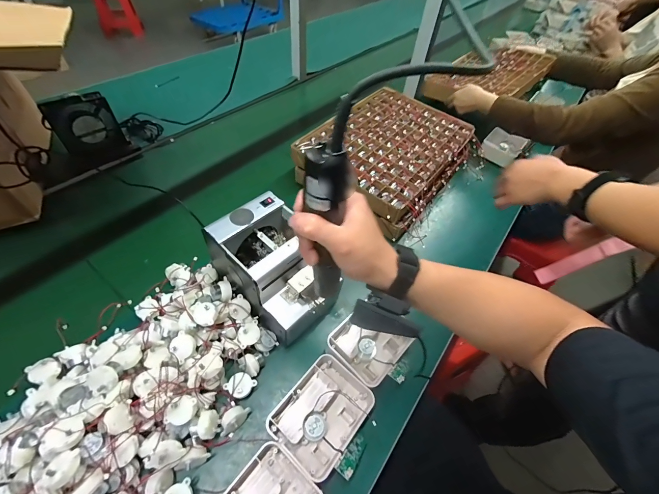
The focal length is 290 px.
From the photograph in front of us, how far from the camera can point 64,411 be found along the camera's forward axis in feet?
1.145

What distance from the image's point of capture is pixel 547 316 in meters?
0.310

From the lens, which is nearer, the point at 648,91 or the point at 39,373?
the point at 39,373

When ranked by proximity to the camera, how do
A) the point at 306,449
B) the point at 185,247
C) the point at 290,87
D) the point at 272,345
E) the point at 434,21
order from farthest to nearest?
the point at 290,87
the point at 434,21
the point at 185,247
the point at 272,345
the point at 306,449

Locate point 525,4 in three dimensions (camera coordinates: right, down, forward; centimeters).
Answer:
(136.2, -168.0, 201.4)

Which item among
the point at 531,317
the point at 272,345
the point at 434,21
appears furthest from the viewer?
the point at 434,21

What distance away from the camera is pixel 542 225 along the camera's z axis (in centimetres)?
84.5

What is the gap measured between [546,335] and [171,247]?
0.633m

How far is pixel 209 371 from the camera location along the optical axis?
385 millimetres

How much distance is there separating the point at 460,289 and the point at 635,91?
0.707 meters

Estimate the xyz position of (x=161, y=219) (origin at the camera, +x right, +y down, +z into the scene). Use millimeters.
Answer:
(-351, -57, 607)

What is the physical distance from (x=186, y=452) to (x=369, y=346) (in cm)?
27.0

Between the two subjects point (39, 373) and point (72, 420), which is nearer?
point (72, 420)

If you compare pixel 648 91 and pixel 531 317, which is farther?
pixel 648 91

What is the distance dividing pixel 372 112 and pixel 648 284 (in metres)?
0.647

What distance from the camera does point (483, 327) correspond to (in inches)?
13.19

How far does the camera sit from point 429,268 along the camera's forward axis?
1.070 ft

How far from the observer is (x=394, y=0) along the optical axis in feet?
3.257

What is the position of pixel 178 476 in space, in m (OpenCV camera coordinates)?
(-0.190, 0.290, 0.366)

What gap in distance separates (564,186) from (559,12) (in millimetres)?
1832

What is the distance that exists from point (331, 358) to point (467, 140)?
63.2 cm

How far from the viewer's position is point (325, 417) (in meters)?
0.406

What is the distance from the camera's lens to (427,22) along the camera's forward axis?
720mm
